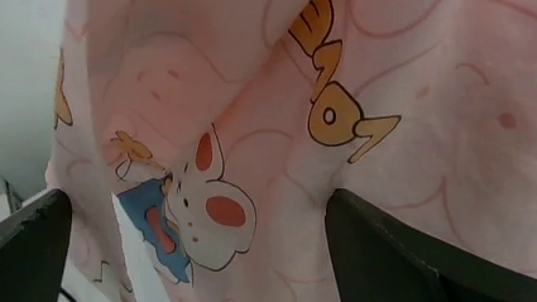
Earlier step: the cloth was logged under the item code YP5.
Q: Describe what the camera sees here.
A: A pale pink cloth with cartoon prints fills most of the view, hanging in loose folds. Two dark gripper fingers reach in from the lower part of the picture, close to the cloth. A plain greyish area shows at the left edge.
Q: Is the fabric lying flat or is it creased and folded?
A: The fabric is creased and hangs in folds.
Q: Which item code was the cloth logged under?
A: YP5
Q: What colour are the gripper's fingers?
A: The gripper's fingers are black.
Q: What about the orange letters at 321,129, within 100 mm of the jaw tips?
A: Yes
